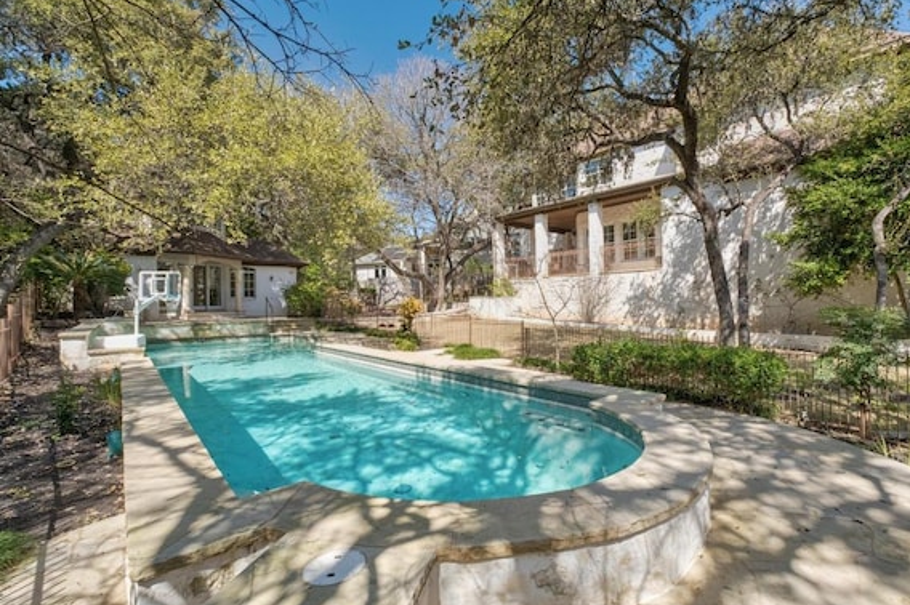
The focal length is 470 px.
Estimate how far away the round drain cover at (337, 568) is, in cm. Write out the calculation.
Edge pixels: (301, 579), (365, 555)
Real size ≈ 33.6 cm
Size in pixels = √((365 - 301)² + (579 - 555)²) = 68 px
Distance from the camera = focal length × real size / size in pixels = 470 × 33.6 / 68 = 232.2 cm
